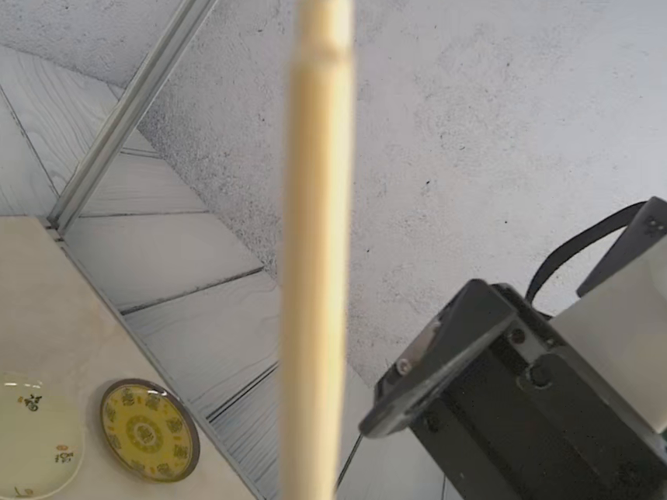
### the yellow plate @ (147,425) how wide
Somewhere near 14.8 centimeters.

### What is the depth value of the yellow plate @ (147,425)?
69.4 centimeters, roughly.

